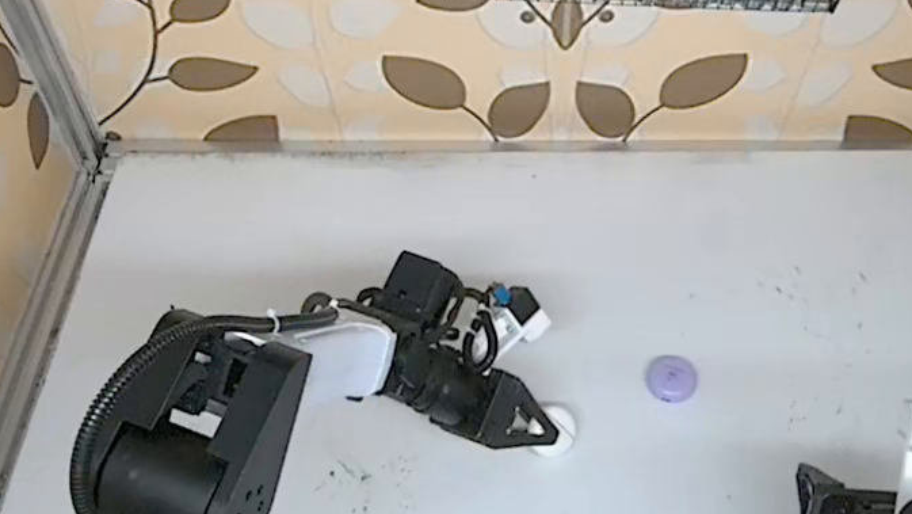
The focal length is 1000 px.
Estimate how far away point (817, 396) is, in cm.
100.5
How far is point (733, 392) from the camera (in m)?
1.01
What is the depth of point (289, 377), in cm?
56.4
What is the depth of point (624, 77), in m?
1.18
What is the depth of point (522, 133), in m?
1.25
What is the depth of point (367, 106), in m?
1.22
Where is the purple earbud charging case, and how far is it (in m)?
(671, 379), 1.000 m
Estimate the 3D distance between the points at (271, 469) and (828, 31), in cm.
84.2
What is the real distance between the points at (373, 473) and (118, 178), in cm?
52.4
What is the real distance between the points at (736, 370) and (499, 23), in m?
0.46
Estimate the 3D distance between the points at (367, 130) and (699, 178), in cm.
41.3
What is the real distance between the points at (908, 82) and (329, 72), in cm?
68.7
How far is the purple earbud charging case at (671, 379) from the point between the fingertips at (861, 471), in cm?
24.3
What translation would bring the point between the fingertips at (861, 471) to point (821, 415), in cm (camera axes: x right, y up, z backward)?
3.5, 1.0, -20.7
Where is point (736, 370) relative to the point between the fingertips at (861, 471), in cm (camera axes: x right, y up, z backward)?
-4.3, 5.1, -23.6
